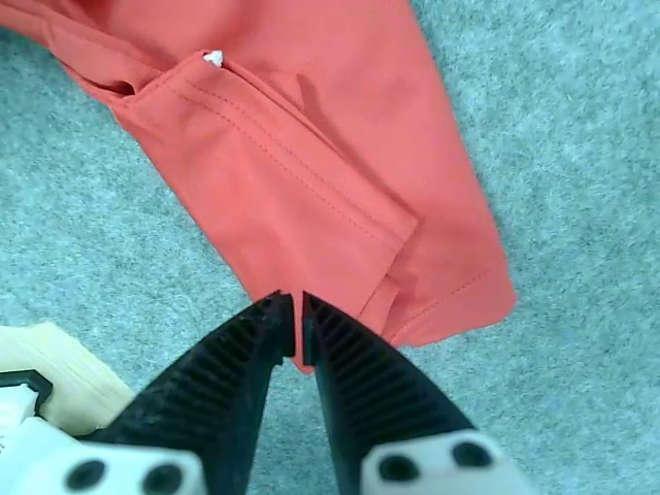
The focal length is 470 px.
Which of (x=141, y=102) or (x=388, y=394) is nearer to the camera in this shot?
(x=388, y=394)

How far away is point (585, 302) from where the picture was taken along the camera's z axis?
235 mm

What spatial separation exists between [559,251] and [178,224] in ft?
0.588

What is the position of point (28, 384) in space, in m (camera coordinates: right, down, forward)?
(-0.155, 0.074, 0.246)

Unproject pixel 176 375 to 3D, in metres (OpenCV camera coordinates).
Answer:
(-0.030, 0.027, 0.097)

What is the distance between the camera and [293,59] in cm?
18.5

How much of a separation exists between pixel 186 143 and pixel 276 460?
19.5 centimetres

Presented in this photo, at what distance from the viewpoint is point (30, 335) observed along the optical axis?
0.242 meters

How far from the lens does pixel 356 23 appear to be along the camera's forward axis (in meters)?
0.181

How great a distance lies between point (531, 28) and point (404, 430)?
6.55 inches

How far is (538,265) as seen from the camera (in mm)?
226

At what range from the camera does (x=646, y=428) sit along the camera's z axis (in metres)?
0.273

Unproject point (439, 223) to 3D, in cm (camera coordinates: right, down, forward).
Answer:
(5.2, -0.9, 21.2)

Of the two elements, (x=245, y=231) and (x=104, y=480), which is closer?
(x=104, y=480)

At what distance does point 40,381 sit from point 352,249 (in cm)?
18.2

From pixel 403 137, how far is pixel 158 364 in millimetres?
172

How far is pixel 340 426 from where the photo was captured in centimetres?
8.7

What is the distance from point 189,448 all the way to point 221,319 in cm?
16.2

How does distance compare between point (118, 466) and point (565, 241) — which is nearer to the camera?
point (118, 466)

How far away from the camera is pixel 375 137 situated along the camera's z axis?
19.6 cm

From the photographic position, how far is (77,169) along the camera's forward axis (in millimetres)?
206

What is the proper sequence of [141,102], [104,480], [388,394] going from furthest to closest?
1. [141,102]
2. [388,394]
3. [104,480]

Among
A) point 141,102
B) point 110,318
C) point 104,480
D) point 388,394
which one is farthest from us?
point 110,318
